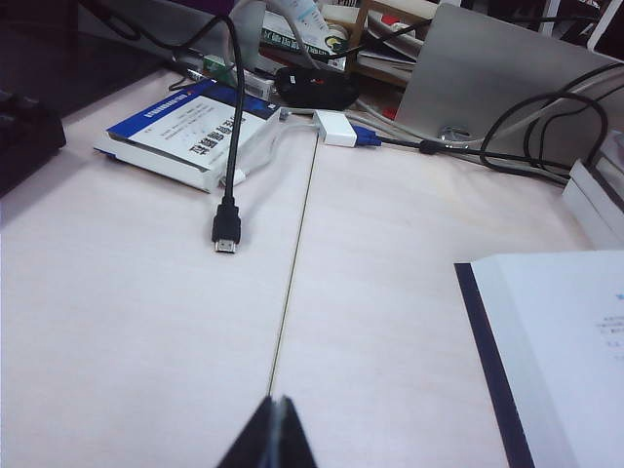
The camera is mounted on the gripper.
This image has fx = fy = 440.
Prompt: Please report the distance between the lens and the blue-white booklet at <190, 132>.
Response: 0.399 metres.

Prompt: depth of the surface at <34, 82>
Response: 0.413 metres.

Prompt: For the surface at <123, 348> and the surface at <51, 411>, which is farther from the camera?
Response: The surface at <123, 348>.

